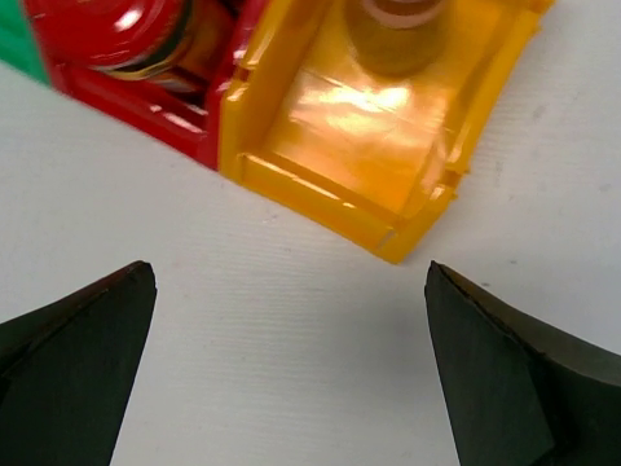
### Give a pixel on the yellow bin, and its distance along the optical axis in inches.
(x=335, y=203), 11 in

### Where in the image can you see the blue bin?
can't see any blue bin

